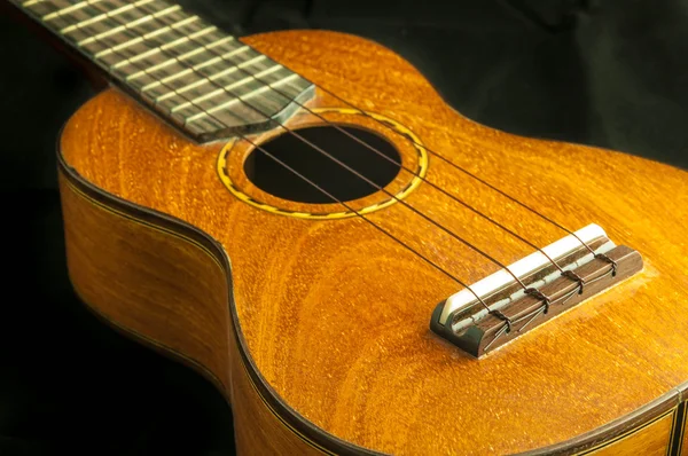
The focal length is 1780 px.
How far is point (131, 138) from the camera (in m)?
0.526
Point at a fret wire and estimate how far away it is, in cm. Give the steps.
Position in the image: (213, 77)
Endpoints: (142, 91), (283, 67)
Size in pixels = sqrt((283 - 142)^2 + (91 - 67)^2) = 143 px
Actual size: about 4.4 cm
Distance = focal length * actual size / size in pixels = 1780 * 4.4 / 143 = 54.8 cm
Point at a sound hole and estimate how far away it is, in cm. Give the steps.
Position in the image: (322, 165)
Endpoints: (244, 168), (400, 160)
Size in pixels = sqrt((400 - 244)^2 + (168 - 160)^2) = 156 px
Actual size: about 4.7 cm
Distance = focal length * actual size / size in pixels = 1780 * 4.7 / 156 = 53.6 cm
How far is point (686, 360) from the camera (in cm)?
43.3
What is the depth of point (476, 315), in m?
0.443
